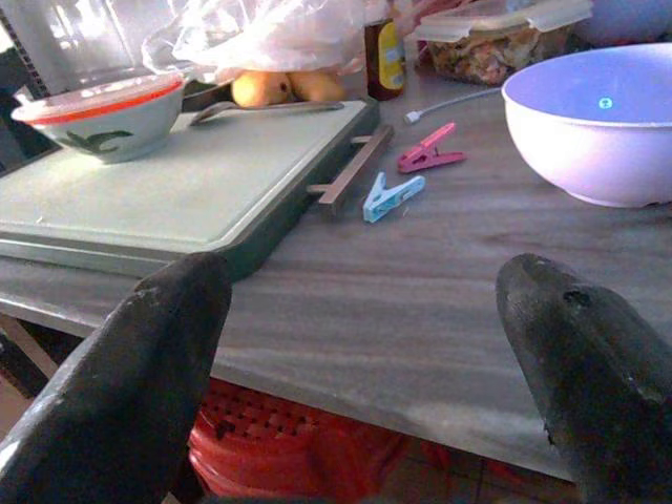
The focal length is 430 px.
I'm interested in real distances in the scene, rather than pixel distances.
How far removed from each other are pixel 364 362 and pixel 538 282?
0.107m

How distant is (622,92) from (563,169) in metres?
0.102

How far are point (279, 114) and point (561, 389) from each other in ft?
1.347

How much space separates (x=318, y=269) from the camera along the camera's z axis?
23.6cm

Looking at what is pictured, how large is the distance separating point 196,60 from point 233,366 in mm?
415

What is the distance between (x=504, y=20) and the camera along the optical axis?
0.405 meters

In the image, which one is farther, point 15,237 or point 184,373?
point 15,237

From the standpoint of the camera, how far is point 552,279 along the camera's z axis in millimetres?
81

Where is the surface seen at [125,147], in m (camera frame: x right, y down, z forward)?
(-0.200, -0.098, 0.395)

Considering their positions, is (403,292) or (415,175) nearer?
(403,292)

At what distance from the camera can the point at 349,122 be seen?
1.241ft

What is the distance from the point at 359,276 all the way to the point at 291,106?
11.16 inches

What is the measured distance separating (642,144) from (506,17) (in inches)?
11.45

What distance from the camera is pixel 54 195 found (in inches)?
14.40

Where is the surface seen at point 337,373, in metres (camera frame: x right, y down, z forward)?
(-0.001, 0.049, 0.176)

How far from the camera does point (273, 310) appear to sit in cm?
21.5

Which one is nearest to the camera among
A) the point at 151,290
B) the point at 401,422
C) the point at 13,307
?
the point at 151,290

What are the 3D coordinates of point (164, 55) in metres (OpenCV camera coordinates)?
(-0.221, -0.249, 0.532)

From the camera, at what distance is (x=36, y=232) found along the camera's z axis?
0.304 metres

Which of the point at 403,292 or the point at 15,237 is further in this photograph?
the point at 15,237

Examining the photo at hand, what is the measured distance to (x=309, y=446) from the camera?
44.3 centimetres

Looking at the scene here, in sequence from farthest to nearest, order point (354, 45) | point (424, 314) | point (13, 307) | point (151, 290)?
1. point (354, 45)
2. point (13, 307)
3. point (424, 314)
4. point (151, 290)

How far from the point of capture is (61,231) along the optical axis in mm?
298
